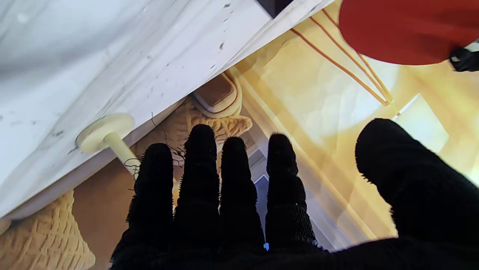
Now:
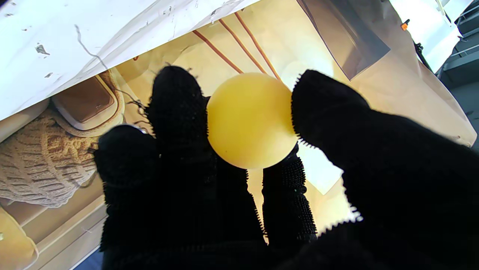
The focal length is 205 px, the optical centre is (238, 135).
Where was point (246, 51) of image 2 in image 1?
[334, 41]
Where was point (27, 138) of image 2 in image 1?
[178, 119]
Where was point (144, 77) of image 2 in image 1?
[254, 69]
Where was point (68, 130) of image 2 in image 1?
[204, 112]
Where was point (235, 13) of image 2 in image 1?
[322, 9]
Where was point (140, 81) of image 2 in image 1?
[251, 72]
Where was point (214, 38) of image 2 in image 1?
[307, 32]
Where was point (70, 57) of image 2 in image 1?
[228, 52]
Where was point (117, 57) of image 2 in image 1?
[247, 52]
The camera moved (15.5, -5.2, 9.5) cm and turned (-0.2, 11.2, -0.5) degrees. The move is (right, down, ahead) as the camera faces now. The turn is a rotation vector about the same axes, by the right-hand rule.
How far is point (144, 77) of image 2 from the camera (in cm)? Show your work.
Match in image 1: (254, 69)
Lens distortion: small
With the camera's turn undone = (254, 69) rotated by (0.2, -11.2, 0.5) degrees = (214, 68)
Disparity in x = 214 - 144 = 70 px
Pixels from centre = 214 - 238 = -24 px
Depth = (focal length * move right - pixels from centre * move ahead) / disparity = (205 * 15.5 - (-24) * 9.5) / 70 = (3177.5 - (-228)) / 70 = 3405.5 / 70 = 48.6 cm
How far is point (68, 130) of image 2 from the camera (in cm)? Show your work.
Match in image 1: (204, 112)
Lens distortion: small
With the camera's turn undone = (204, 112) rotated by (0.2, -11.2, 0.5) degrees = (161, 110)
Disparity in x = 161 - 68 = 93 px
Pixels from centre = 161 - 238 = -77 px
Depth = (focal length * move right - pixels from centre * move ahead) / disparity = (205 * 15.5 - (-77) * 9.5) / 93 = (3177.5 - (-731.5)) / 93 = 3909 / 93 = 42.0 cm
